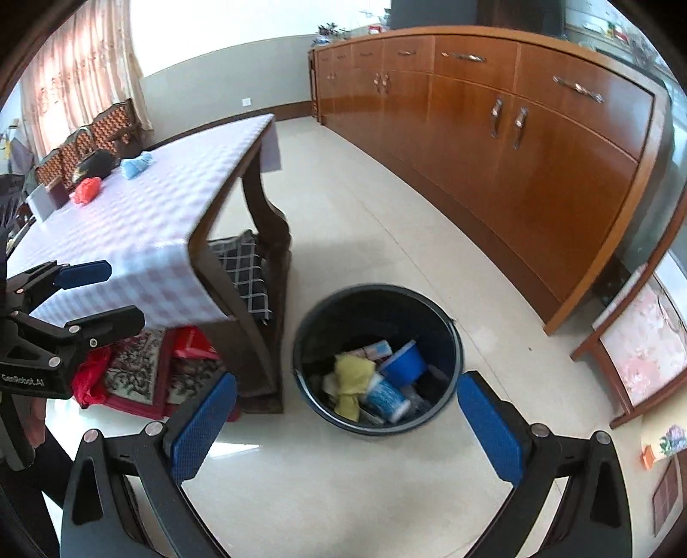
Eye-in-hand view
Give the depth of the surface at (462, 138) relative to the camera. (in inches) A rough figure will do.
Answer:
About 28 in.
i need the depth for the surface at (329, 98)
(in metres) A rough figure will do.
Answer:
It's 1.61 m away.
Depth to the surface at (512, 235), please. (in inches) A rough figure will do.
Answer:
27 in, roughly.
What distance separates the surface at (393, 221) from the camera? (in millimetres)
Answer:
About 966 mm.
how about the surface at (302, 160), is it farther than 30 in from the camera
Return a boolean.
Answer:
true
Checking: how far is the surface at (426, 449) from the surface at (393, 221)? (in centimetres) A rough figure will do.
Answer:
Best guess: 78 cm.
